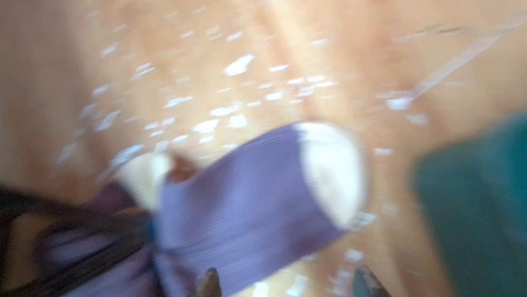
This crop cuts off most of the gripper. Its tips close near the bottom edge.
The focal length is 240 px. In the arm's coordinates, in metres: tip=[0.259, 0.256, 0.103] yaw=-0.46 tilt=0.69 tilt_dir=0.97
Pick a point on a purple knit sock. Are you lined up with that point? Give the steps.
Purple knit sock: pixel (242, 219)
Spot straight below the gripper: (272, 243)
Gap right in the picture: about -0.022 m
Gap up in the picture: about 0.016 m
Picture right, in the arm's axes = (cos(yaw), sin(yaw)) = (cos(-0.46), sin(-0.46)) = (0.896, -0.444)
Picture up, in the arm's axes = (-sin(yaw), cos(yaw)) = (0.444, 0.896)
Move = gap right * picture right + gap up * picture up = -0.022 * (0.896, -0.444) + 0.016 * (0.444, 0.896) = (-0.013, 0.024) m
New position = tip + move = (0.259, 0.256) + (-0.013, 0.024) = (0.246, 0.280) m
Length of the move = sqrt((-0.013)^2 + 0.024^2) = 0.027 m
Lined up (within 0.02 m)? 0.027 >= 0.02, so no
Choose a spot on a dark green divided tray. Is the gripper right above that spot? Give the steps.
Dark green divided tray: pixel (521, 264)
Spot straight below the gripper: (272, 243)
Gap right in the picture: about 0.120 m
Gap up in the picture: about -0.003 m
Picture right, in the arm's axes = (cos(yaw), sin(yaw)) = (cos(-0.46), sin(-0.46)) = (0.896, -0.444)
Picture up, in the arm's axes = (-sin(yaw), cos(yaw)) = (0.444, 0.896)
Move = gap right * picture right + gap up * picture up = 0.120 * (0.896, -0.444) + (-0.003) * (0.444, 0.896) = (0.106, -0.056) m
New position = tip + move = (0.259, 0.256) + (0.106, -0.056) = (0.365, 0.200) m
Length of the move = sqrt(0.106^2 + (-0.056)^2) = 0.120 m
Lined up (within 0.02 m)? 0.120 >= 0.02, so no
